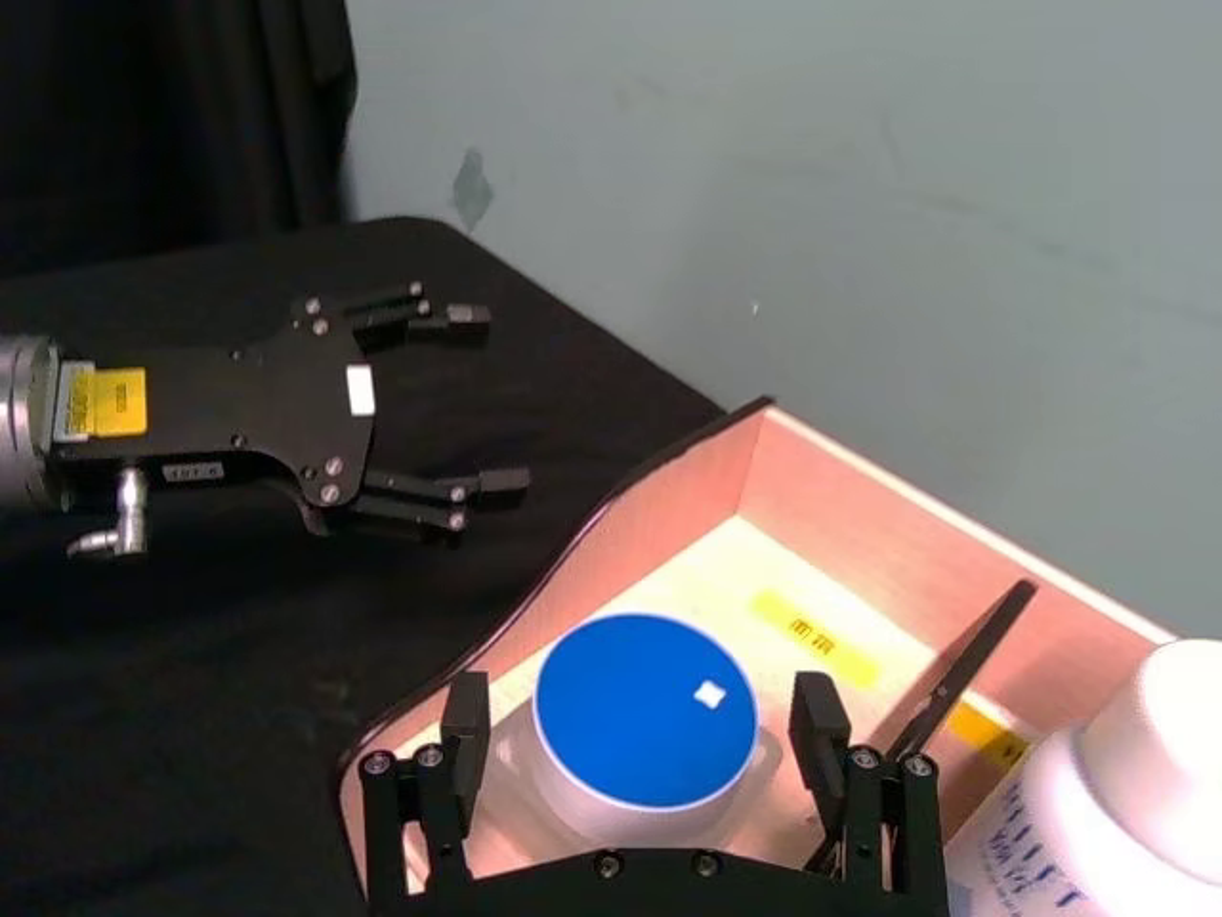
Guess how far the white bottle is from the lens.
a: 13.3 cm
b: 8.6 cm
a
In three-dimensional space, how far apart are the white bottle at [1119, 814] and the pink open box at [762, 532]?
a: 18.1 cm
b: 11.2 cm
a
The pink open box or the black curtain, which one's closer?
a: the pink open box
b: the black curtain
a
